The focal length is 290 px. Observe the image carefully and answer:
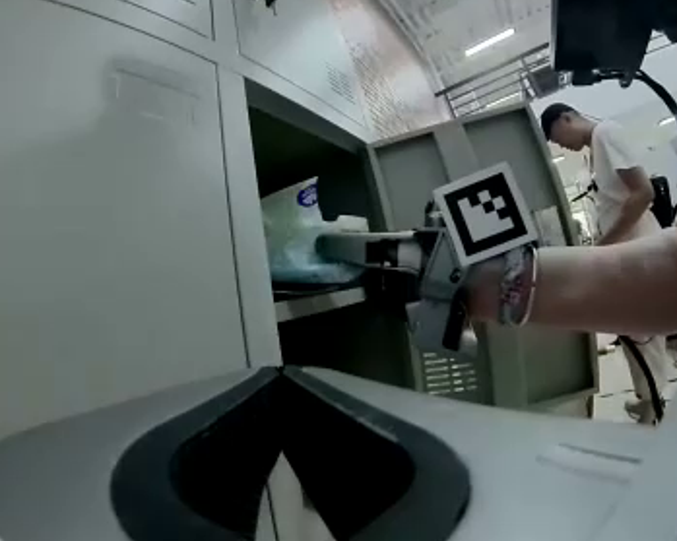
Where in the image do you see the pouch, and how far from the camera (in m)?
(299, 222), 0.296 m

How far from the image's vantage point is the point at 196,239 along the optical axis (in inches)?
6.42

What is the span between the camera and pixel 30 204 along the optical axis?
0.278ft

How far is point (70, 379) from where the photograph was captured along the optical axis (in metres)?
0.094

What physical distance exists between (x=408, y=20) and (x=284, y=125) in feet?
19.913

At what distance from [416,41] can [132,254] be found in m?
6.412

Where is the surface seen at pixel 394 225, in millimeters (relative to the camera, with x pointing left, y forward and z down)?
(-84, 435, -65)

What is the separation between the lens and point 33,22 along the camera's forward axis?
0.074 m

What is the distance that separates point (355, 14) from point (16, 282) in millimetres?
3145

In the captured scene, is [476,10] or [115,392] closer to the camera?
[115,392]

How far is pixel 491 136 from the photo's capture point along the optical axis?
39.6 centimetres

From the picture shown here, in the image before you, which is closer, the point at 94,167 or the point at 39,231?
the point at 39,231

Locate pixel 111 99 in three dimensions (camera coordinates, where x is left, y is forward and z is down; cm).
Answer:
(13.1, 12.1, -10.1)

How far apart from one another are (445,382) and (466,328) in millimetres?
190

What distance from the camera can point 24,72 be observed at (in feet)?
0.249

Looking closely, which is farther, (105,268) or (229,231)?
(229,231)

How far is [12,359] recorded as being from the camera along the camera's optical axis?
7.3 centimetres

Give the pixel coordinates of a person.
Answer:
[600, 158]

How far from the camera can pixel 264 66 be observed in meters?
0.255
